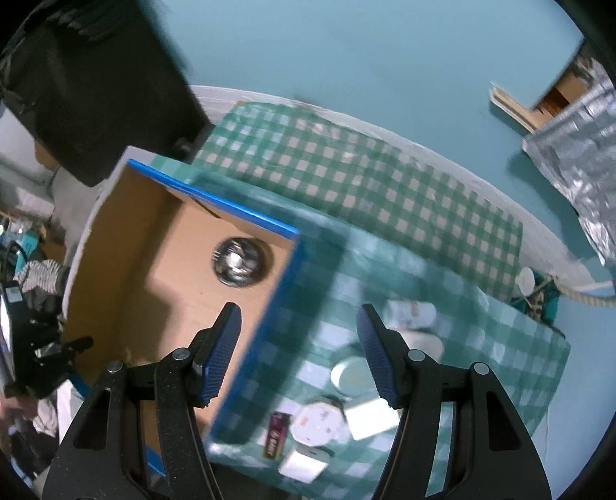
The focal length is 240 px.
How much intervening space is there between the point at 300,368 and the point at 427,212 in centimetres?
56.4

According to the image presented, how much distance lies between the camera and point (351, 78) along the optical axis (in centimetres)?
47.9

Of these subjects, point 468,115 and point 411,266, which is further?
point 468,115

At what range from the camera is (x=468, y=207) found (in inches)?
23.04

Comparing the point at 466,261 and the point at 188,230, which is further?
the point at 466,261

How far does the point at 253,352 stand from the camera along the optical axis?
19.8 cm

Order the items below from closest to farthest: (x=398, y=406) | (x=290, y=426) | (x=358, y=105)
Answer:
(x=398, y=406) < (x=290, y=426) < (x=358, y=105)

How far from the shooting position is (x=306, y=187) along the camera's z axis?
0.66 m

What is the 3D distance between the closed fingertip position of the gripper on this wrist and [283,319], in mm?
142

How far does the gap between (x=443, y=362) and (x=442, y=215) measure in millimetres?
497

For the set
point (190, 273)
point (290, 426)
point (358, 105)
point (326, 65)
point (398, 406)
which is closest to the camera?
point (398, 406)

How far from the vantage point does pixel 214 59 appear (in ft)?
1.82

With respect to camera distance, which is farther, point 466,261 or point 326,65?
point 466,261

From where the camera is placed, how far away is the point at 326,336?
0.26 metres

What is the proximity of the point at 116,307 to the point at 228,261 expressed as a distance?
0.20m

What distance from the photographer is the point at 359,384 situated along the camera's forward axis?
0.610 ft

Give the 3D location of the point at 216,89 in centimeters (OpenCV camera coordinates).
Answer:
(-31.4, -60.7, 71.7)

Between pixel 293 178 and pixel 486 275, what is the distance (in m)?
0.66

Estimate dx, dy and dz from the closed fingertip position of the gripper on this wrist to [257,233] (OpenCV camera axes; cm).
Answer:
(-4.4, -5.3, 11.4)

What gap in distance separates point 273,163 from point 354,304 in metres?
0.55

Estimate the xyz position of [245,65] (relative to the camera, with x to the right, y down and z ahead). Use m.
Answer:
(-0.165, -0.568, 0.557)

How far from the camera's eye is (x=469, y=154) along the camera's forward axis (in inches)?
19.52

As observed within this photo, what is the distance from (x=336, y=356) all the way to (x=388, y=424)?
0.358 feet

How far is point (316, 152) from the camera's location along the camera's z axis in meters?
0.67

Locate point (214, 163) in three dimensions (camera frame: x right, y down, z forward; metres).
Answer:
(-0.269, -0.274, 0.692)

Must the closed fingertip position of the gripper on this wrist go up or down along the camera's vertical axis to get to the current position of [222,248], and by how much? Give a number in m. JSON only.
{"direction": "up", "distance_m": 0.037}

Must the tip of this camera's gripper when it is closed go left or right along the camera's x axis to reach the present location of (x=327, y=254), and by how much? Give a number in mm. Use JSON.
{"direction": "right", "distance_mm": 32}
